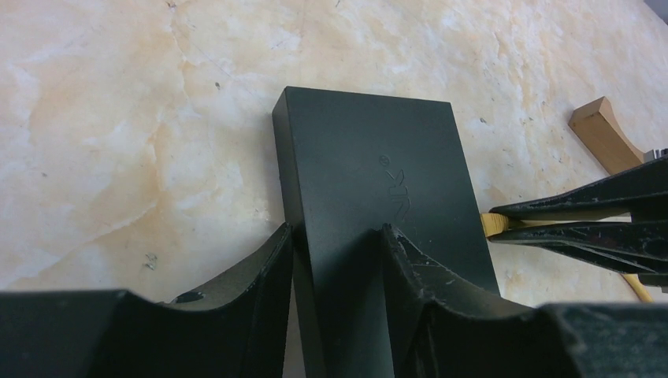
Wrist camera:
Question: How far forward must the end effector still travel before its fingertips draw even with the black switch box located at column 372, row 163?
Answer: 0.03 metres or so.

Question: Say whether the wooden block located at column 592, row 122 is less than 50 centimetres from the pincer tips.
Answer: yep

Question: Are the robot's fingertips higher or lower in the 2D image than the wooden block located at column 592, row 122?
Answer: The robot's fingertips are lower in the 2D image.

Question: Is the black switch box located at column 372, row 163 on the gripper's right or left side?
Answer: From what I can see, right.

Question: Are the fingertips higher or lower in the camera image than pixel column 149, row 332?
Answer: The fingertips are higher in the camera image.

